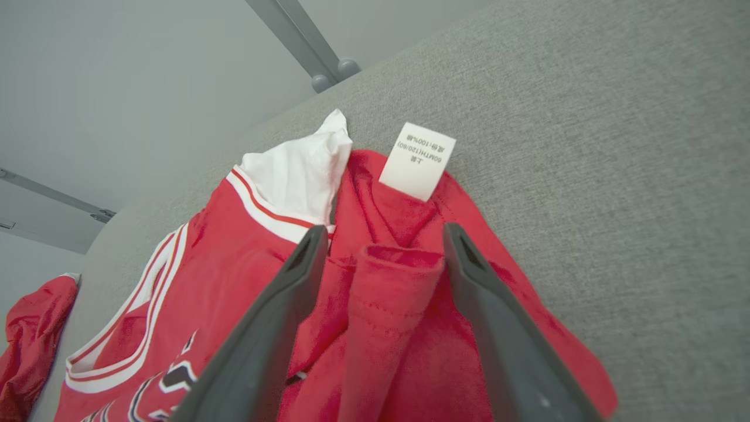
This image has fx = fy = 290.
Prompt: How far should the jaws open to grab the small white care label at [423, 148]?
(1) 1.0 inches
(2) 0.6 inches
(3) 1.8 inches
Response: 1

